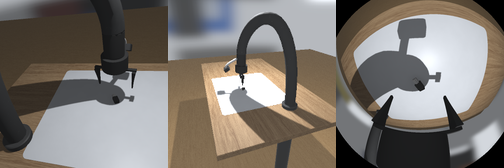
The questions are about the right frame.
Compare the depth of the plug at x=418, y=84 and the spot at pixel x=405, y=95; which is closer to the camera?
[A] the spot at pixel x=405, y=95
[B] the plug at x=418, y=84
B
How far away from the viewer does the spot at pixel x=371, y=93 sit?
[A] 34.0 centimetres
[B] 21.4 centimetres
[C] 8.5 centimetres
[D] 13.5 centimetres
B
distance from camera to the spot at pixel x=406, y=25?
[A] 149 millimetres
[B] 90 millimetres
B
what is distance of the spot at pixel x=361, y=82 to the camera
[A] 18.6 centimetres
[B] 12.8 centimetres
A
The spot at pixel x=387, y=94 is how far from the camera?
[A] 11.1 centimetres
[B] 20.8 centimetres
B
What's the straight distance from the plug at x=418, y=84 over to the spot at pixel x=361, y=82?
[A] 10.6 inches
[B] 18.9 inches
A
